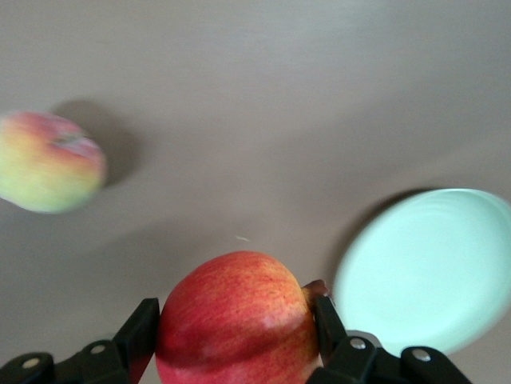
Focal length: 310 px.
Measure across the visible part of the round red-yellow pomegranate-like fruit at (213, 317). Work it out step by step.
Physical size: about 7.0 cm
Edge pixels: (160, 317), (312, 317)
Size in the image = 312 - 160 = 152 px
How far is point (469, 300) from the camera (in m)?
0.381
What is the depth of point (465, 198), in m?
0.330
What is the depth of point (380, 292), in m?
0.360
